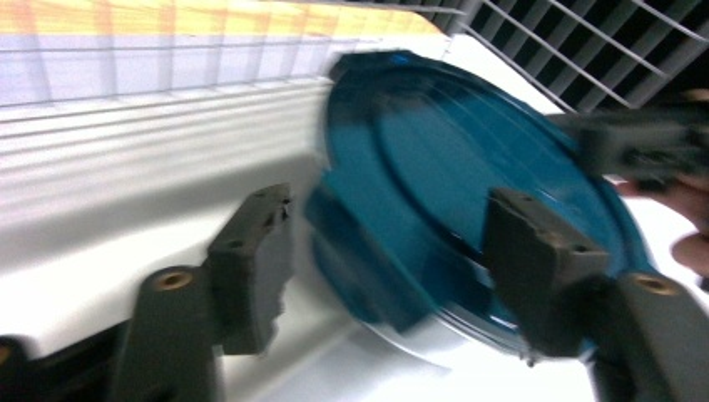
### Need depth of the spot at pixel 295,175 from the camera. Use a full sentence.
Relative to the camera, the spot at pixel 295,175 sits at a depth of 199 mm.

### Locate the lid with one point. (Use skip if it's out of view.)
469,186

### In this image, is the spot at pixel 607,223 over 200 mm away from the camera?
no

